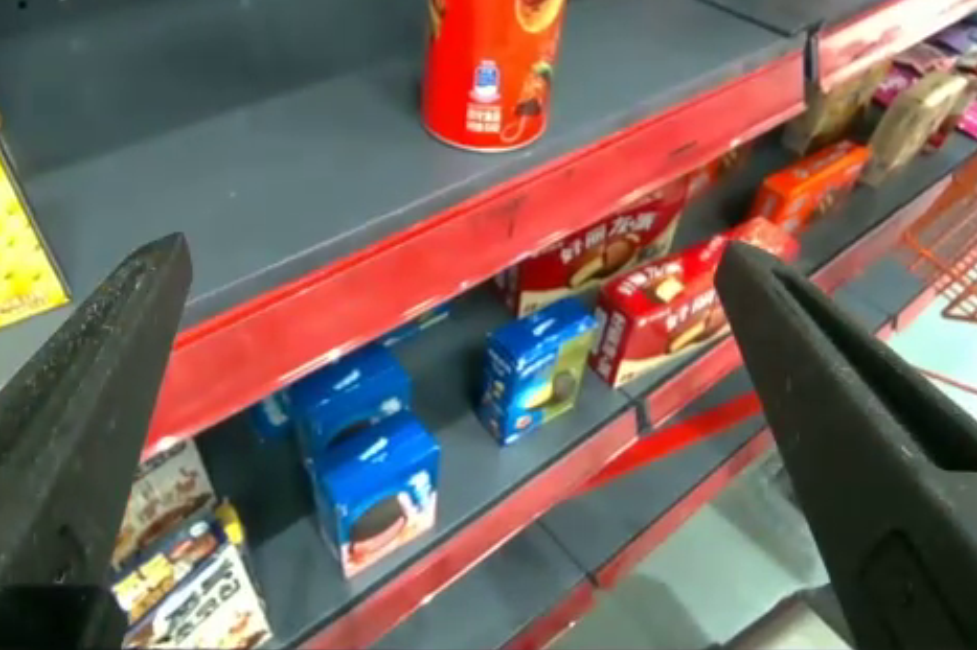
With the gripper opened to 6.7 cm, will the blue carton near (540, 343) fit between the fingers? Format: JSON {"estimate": false}
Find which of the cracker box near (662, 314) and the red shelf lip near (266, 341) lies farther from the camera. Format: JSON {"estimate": "cracker box"}
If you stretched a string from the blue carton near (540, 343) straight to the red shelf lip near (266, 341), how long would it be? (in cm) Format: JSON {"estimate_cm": 38.6}
